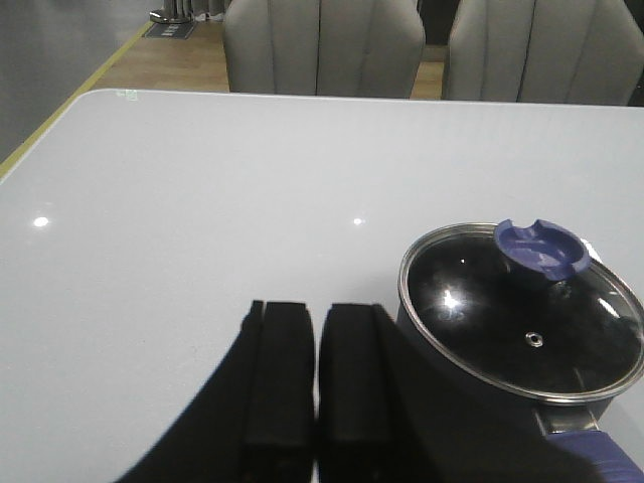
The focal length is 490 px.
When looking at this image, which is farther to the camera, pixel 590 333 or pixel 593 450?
pixel 590 333

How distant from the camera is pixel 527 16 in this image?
1.203 metres

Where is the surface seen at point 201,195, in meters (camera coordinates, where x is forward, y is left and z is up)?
(0.589, 0.145, 0.028)

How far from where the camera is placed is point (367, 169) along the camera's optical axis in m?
0.659

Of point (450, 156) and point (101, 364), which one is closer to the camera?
point (101, 364)

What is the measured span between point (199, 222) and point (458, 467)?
1.658ft

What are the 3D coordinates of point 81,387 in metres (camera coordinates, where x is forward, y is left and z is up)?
(0.377, 0.183, -0.128)

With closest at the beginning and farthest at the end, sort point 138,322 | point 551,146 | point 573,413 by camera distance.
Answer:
1. point 573,413
2. point 138,322
3. point 551,146

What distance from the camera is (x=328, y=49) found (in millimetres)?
1243

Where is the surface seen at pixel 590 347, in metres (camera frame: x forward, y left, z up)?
(0.319, -0.172, -0.082)

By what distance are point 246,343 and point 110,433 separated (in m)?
0.313

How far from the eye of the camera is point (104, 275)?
18.68 inches

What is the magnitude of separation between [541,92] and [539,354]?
1120mm

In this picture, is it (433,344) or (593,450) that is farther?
(433,344)

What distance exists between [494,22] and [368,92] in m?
0.334

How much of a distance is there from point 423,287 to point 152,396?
0.219 meters

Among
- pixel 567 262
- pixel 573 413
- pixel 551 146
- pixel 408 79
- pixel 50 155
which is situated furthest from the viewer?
pixel 408 79

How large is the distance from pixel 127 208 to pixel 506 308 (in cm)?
41.9

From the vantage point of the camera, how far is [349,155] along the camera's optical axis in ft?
2.250

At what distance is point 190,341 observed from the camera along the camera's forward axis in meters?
0.417

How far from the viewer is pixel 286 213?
56.9 cm

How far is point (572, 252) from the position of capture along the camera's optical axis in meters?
0.329

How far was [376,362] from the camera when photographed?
3.77 inches
